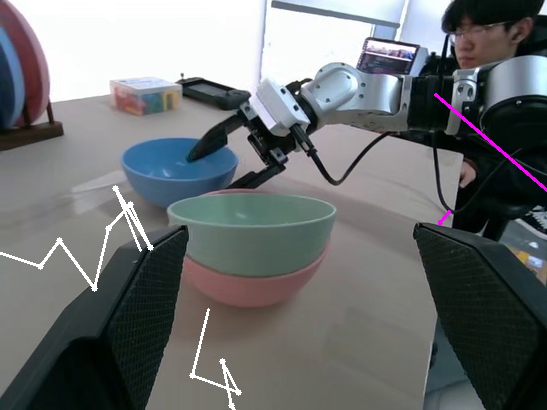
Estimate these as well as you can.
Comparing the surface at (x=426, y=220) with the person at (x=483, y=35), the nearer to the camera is the surface at (x=426, y=220).
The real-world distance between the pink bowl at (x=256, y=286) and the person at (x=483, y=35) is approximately 93.1 cm.
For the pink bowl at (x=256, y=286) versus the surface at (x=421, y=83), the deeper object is the surface at (x=421, y=83).
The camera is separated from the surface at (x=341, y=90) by 37.8 cm.
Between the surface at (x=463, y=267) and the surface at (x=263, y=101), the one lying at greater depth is the surface at (x=263, y=101).
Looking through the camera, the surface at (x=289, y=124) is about 34.6 cm away.
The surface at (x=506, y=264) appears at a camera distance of 6.9 cm.
